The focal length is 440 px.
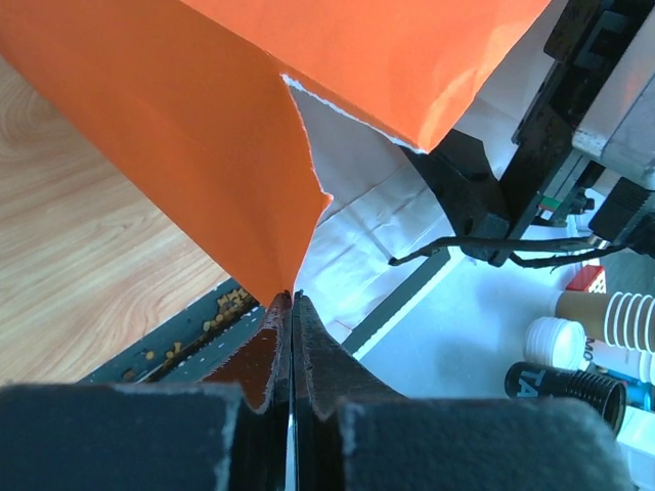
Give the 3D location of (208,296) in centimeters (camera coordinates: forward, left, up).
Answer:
(38.2, 10.5, -4.5)

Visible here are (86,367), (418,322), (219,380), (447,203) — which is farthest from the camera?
(418,322)

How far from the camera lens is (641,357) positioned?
30.92 inches

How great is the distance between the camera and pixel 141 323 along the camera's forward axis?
326 mm

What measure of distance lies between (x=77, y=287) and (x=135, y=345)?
0.072 metres

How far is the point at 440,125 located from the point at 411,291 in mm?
444

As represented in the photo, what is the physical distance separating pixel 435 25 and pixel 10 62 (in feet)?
0.872

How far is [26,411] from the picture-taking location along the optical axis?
31mm

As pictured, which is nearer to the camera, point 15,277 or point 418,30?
point 418,30

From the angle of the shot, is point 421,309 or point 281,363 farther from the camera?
point 421,309

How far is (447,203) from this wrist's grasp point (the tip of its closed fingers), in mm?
103

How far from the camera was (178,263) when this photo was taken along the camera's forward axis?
1.121 feet

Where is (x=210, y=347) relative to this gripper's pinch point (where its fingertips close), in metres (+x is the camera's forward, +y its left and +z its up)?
(0.217, 0.087, -0.067)

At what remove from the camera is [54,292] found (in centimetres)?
28.5

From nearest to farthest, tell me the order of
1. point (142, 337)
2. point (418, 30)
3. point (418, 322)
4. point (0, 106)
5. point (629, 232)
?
1. point (418, 30)
2. point (629, 232)
3. point (0, 106)
4. point (142, 337)
5. point (418, 322)

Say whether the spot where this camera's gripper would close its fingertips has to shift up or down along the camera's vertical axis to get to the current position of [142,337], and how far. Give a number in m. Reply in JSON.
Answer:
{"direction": "down", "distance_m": 0.051}

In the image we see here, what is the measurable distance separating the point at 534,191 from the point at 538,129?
29 mm

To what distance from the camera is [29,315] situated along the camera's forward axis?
0.904ft

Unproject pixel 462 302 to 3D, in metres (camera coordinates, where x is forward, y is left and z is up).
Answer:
(0.614, -0.181, -0.077)

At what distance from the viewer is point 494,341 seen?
68.5cm

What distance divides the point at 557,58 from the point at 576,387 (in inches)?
22.73

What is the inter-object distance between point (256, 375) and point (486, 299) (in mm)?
630

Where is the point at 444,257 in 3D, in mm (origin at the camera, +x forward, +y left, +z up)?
(571, -147, -15)

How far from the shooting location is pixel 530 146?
0.199 m

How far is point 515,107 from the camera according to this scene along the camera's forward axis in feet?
0.793

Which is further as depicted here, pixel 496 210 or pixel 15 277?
pixel 15 277

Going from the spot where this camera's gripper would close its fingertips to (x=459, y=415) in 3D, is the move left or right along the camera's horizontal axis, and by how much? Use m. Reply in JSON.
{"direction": "right", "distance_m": 0.022}
